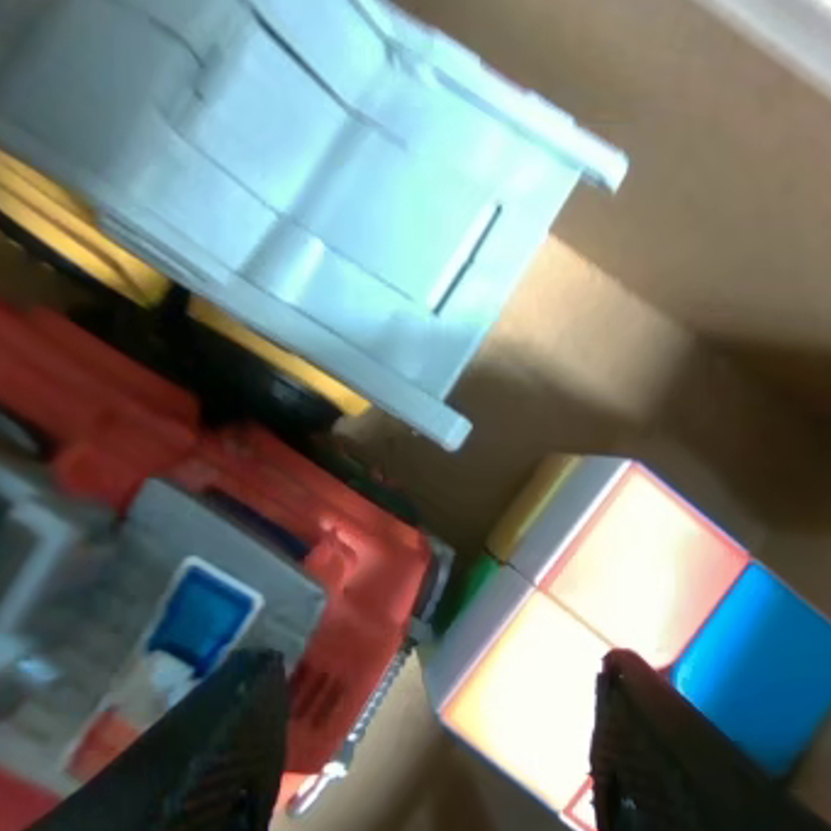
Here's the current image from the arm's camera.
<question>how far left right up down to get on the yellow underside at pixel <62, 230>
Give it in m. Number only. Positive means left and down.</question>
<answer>(0.055, -0.044)</answer>
